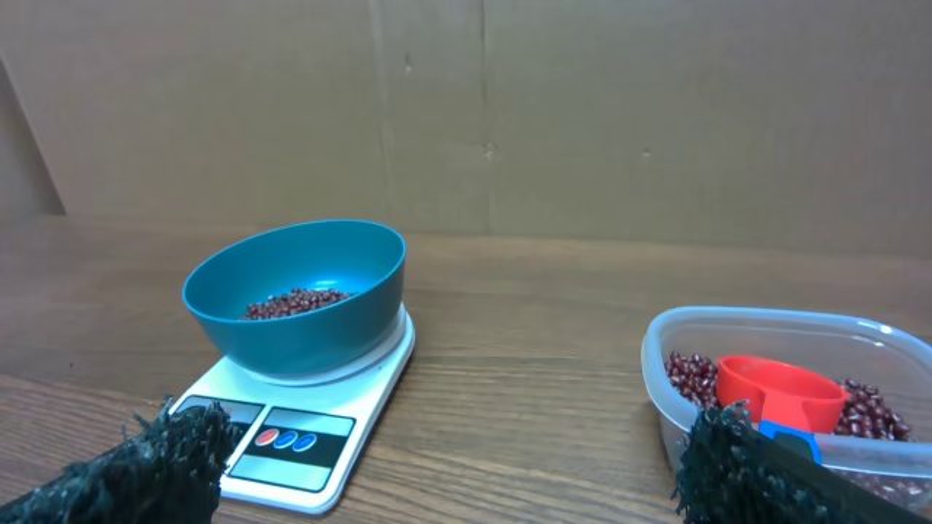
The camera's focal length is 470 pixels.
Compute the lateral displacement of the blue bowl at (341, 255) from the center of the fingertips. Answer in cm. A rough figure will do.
left 12 centimeters

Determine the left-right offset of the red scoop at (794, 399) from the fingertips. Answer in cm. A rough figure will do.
right 17 centimeters

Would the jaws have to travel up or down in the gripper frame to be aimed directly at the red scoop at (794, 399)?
down

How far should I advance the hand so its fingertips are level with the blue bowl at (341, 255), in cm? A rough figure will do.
about 33 centimeters

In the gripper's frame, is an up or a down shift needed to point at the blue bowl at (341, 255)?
down

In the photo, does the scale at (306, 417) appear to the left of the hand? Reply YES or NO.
YES

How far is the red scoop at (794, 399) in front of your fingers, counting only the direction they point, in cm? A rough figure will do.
about 12 centimeters

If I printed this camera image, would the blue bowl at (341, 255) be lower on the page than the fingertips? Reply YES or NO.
NO

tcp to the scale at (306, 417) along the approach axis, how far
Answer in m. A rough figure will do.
about 0.18 meters

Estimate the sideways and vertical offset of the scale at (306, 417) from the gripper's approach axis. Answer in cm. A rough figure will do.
left 11 centimeters; down 17 centimeters

